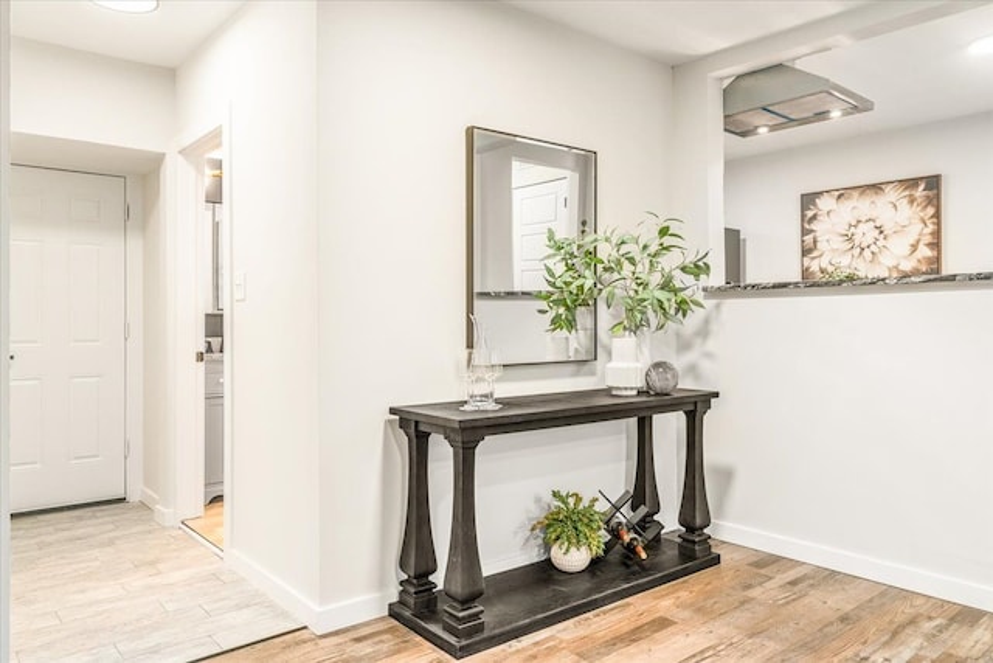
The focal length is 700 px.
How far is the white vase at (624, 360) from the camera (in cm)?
302.5
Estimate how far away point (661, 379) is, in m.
3.057
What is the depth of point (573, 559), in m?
2.861
